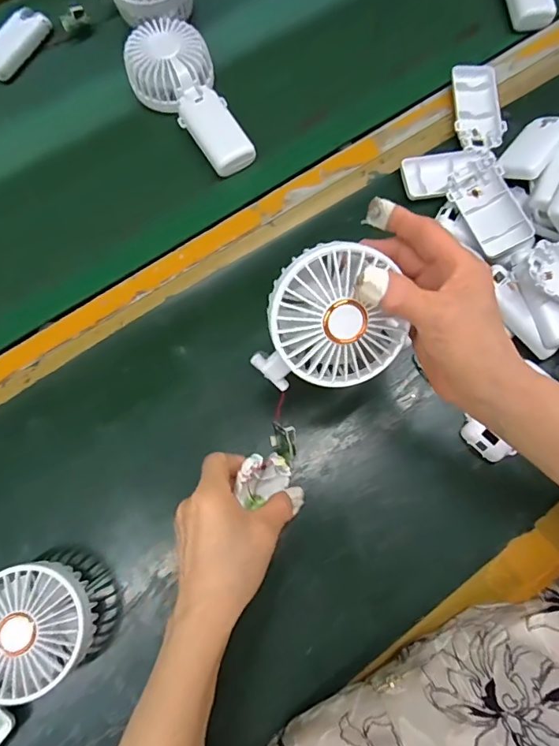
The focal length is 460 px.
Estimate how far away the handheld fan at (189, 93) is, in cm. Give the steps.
Edges: (150, 20), (224, 178)
Real size ≈ 17.9 cm
Size in pixels = √((224 − 150)² + (178 − 20)²) = 174 px
Depth = focal length × real size / size in pixels = 460 × 17.9 / 174 = 47.3 cm
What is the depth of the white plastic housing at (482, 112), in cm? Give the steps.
Edges: (477, 65), (482, 149)
Real size ≈ 8.8 cm
Size in pixels = √((482 − 477)² + (149 − 65)²) = 84 px
Depth = focal length × real size / size in pixels = 460 × 8.8 / 84 = 48.2 cm
